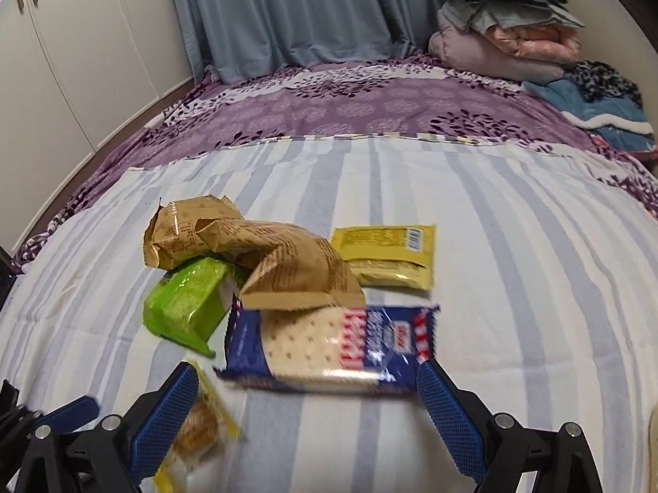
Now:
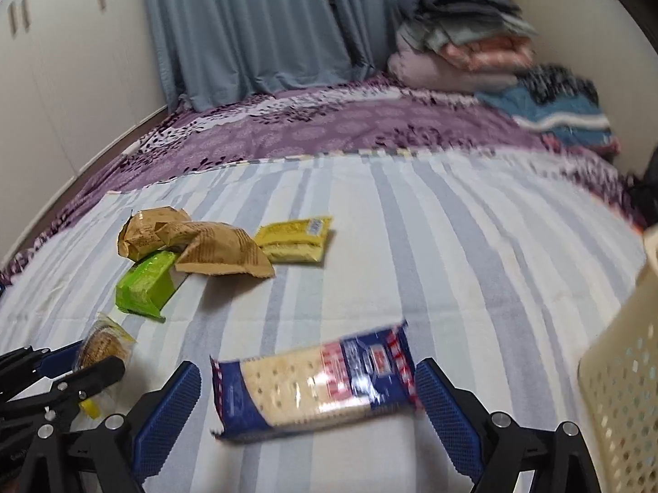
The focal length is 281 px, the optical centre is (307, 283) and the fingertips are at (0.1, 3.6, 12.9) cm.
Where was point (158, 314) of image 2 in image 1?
[205, 347]
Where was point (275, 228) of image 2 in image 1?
[358, 234]
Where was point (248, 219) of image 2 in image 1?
[316, 213]
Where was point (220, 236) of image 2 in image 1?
[302, 252]
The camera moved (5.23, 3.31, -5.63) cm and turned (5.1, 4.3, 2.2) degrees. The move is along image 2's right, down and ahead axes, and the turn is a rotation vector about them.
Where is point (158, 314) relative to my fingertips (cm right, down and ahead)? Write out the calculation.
Match in image 1: (205, 347)
Lens distortion: significant, but it mostly cancels in the depth
Corrected for the turn = (205, 347) rotated by (-5.1, -4.3, -2.2) degrees = (181, 381)
Parallax in y = 381 - 314 = 67 px
Pixels from centre = 381 - 283 = 98 px
Depth = (focal length * move down - pixels from centre * move ahead) / parallax = (281 * 3.31 - 98 * (-5.63)) / 67 = (930.11 - (-551.74)) / 67 = 1481.85 / 67 = 22.1 cm
Right of the camera ~ -13.2 cm
Down from the camera ~ 2.7 cm
From the fingertips = (right, down, depth) - fingertips = (-13.2, 2.7, 22.1) - (0.1, 3.6, 12.9) = (-13.3, -0.9, 9.2) cm
Between the fingers? no
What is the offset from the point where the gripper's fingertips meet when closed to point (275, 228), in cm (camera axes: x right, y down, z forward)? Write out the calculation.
Match in image 1: (358, 234)
Lens distortion: small
Corrected for the turn = (358, 234) rotated by (-5.1, -4.3, -2.2) degrees = (335, 258)
Parallax in x = 335 - 275 = 60 px
Pixels from centre = 335 - 307 = 28 px
Depth = (focal length * move right - pixels from centre * move ahead) / parallax = (281 * 5.23 - 28 * (-5.63)) / 60 = (1469.63 - (-157.64)) / 60 = 1627.27 / 60 = 27.1 cm
Right of the camera ~ -3.2 cm
Down from the camera ~ -5.5 cm
From the fingertips = (right, down, depth) - fingertips = (-3.2, -5.5, 27.1) - (0.1, 3.6, 12.9) = (-3.3, -9.1, 14.2) cm
Between the fingers? no
